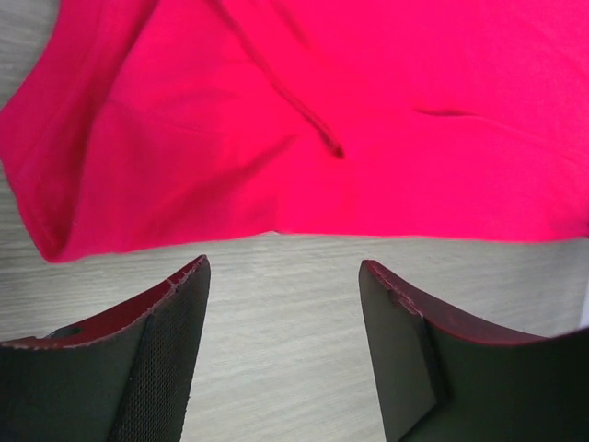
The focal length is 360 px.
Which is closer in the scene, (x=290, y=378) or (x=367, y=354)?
(x=290, y=378)

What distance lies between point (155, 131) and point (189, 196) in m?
0.04

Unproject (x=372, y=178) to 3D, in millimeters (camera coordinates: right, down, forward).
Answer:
(57, -33, 269)

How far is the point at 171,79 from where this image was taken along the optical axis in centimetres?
18.2

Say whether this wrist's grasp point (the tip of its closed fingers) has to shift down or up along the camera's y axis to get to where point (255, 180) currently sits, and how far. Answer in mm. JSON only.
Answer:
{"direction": "up", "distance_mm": 43}

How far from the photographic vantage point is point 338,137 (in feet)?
0.80

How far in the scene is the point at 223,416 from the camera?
238mm

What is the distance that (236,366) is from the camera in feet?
0.78

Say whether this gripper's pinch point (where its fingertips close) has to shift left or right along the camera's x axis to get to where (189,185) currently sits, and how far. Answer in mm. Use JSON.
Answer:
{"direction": "left", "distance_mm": 54}

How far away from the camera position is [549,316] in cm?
48.7

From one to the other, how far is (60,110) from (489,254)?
1.278ft

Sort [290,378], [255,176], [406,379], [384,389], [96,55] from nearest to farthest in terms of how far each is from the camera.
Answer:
[406,379] < [384,389] < [96,55] < [255,176] < [290,378]

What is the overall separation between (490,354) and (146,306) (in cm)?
7.9

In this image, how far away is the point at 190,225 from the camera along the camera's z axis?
0.658ft

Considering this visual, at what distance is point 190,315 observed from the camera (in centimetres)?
11.8

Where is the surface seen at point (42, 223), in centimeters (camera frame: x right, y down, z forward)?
(-11.5, 0.0, 16.3)

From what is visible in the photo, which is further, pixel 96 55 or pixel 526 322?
pixel 526 322

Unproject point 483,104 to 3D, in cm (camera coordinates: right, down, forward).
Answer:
(17.4, -10.9, 33.0)

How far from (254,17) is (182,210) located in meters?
0.11

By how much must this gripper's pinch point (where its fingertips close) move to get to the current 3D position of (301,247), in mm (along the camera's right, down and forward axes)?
(8, -2, 101)

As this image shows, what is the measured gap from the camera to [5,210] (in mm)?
160

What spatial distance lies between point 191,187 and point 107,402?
143mm

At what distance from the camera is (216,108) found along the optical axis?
7.75 inches

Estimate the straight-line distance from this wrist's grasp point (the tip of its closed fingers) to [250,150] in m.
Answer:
0.09

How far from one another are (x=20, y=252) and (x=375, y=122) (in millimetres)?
225

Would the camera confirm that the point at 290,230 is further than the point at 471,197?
No

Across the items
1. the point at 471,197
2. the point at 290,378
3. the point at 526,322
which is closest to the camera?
the point at 290,378
